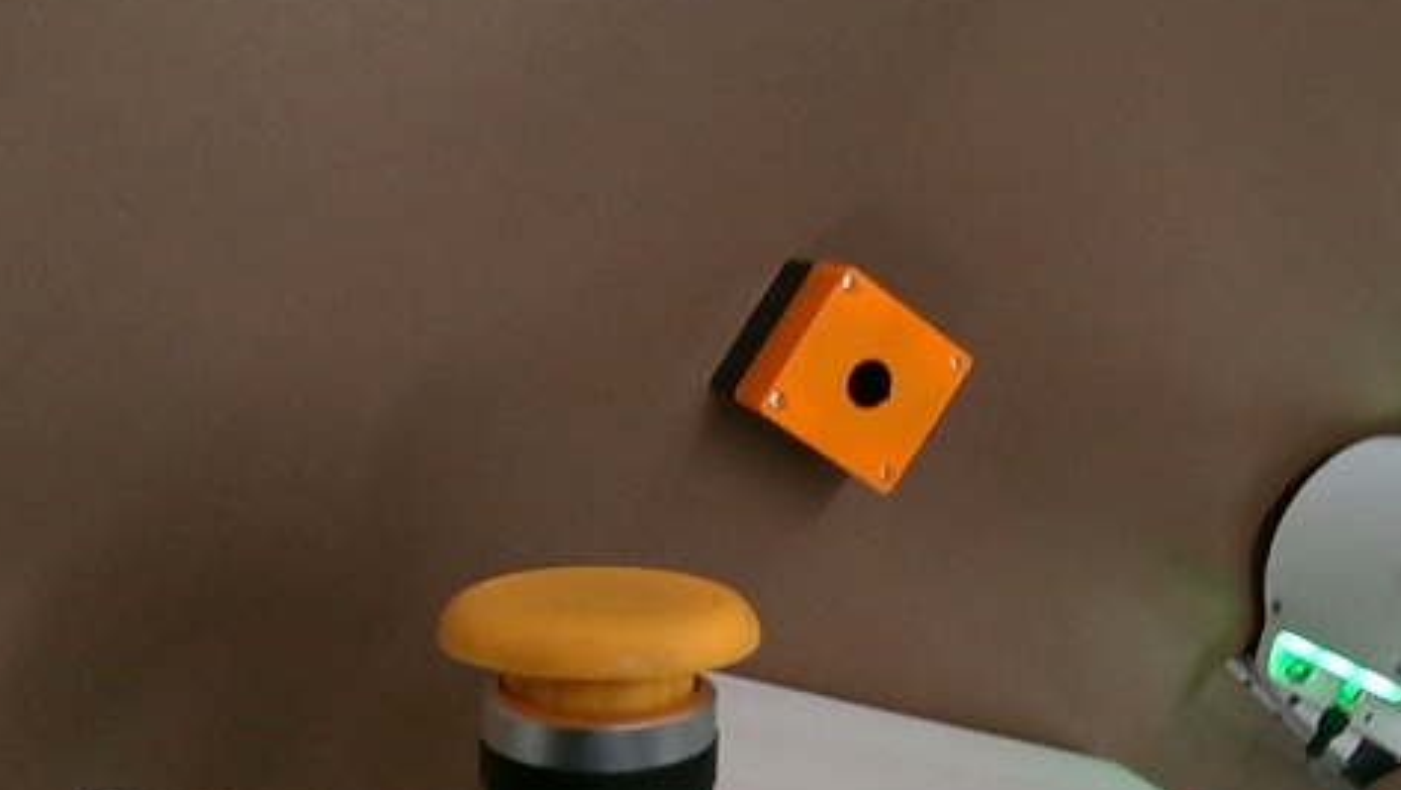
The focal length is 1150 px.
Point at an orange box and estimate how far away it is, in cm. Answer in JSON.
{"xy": [838, 366], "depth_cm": 48.8}
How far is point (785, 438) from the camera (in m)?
0.556
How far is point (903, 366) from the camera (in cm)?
49.8
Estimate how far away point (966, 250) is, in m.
0.558
